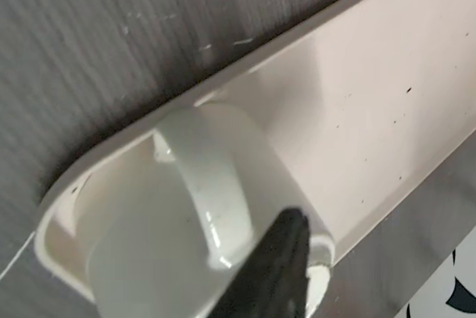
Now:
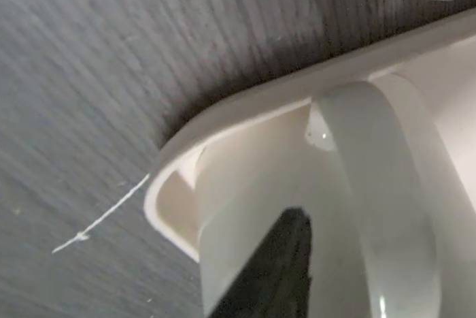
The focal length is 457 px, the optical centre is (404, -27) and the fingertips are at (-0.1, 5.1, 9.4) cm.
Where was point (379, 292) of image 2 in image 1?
[204, 209]
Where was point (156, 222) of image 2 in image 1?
[48, 262]
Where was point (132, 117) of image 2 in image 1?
[14, 185]
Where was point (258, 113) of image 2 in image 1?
[113, 151]
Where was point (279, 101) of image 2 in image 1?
[129, 138]
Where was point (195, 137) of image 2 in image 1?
[65, 185]
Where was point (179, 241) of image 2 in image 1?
[71, 279]
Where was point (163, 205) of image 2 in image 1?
[51, 247]
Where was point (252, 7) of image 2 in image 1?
[98, 79]
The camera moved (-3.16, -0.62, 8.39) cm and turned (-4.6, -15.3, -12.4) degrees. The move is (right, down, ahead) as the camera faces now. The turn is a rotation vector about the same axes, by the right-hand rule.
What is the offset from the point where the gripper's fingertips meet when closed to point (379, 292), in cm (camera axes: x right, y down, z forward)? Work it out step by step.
Match in image 1: (204, 209)
Lens distortion: small
Corrected for the turn = (204, 209) rotated by (4.6, 15.3, 12.4) degrees = (304, 117)
Parallax in y = 117 − 292 = -175 px
Pixels from centre = 117 − (-27) = 144 px
Depth = (focal length × move down − pixels from centre × move ahead) / parallax = (457 × (-0.62) − 144 × 8.39) / (-175) = (-283.34 − 1208.16) / (-175) = -1491.5 / (-175) = 8.5 cm
Right of the camera ≈ -0.5 cm
Down from the camera ≈ 5.6 cm
From the fingertips = (right, down, depth) − fingertips = (-0.5, 5.6, 8.5) − (-0.1, 5.1, 9.4) = (-0.4, 0.5, -0.9) cm
If I closed now, would that point be between the fingertips? yes
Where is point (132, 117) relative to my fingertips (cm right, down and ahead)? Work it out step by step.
Match in image 1: (14, 185)
Lens distortion: small, but non-square pixels can throw off triangulation
Depth ≈ 12.5 cm
Right of the camera ≈ -7.5 cm
Down from the camera ≈ 3.7 cm
From the fingertips = (right, down, depth) − fingertips = (-7.5, 3.7, 12.5) − (-0.1, 5.1, 9.4) = (-7.4, -1.4, 3.1) cm
If I closed now, would that point be between the fingertips? no
